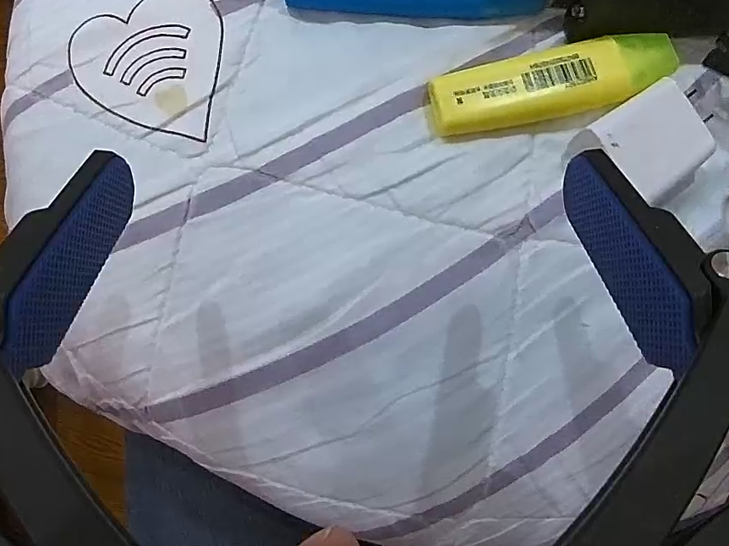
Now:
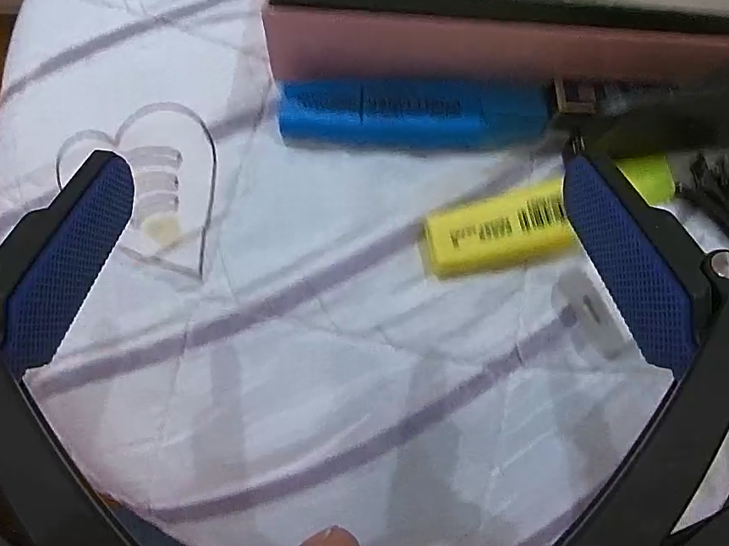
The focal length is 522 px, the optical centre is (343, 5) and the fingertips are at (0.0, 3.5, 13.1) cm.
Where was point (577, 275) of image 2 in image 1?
[585, 140]
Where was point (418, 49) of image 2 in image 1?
out of view
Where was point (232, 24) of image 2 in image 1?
out of view
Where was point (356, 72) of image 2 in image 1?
out of view
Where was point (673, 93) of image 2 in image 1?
out of view
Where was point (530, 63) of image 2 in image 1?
out of view
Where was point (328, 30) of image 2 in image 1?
out of view
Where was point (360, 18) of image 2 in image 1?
out of view
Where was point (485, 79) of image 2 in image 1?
out of view
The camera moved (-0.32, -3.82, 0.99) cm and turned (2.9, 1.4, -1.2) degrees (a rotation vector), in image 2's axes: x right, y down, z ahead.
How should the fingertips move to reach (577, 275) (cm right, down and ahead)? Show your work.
In image 1: (585, 140)
Lens distortion: too large to triangulate
Depth ≈ 15.9 cm
Right of the camera ≈ 8.6 cm
Down from the camera ≈ 10.0 cm
From the fingertips = (right, down, depth) − fingertips = (8.6, 10.0, 15.9) − (0.0, 3.5, 13.1) = (8.6, 6.5, 2.8) cm
Between the fingers? no
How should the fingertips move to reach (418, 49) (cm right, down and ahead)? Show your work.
In image 1: out of view, so can't triangulate
Depth ≈ 18.6 cm
Right of the camera = (x − centre x) × depth / focal length = (418 − 343) × 18.6 / 522 = 2.7 cm
Down from the camera = (y − centre y) × depth / focal length = (49 − 5) × 18.6 / 522 = 1.6 cm
From the fingertips = (right, down, depth) − fingertips = (2.7, 1.6, 18.6) − (0.0, 3.5, 13.1) = (2.7, -1.9, 5.5) cm
Between the fingers? no
